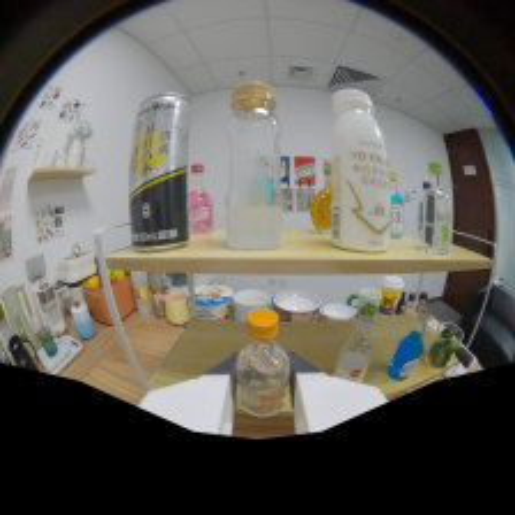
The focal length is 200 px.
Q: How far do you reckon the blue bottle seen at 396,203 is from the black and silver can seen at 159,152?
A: Approximately 28 centimetres.
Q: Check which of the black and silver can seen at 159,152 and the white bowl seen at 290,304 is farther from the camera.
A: The white bowl.
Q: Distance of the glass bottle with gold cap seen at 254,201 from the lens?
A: Approximately 14 centimetres.
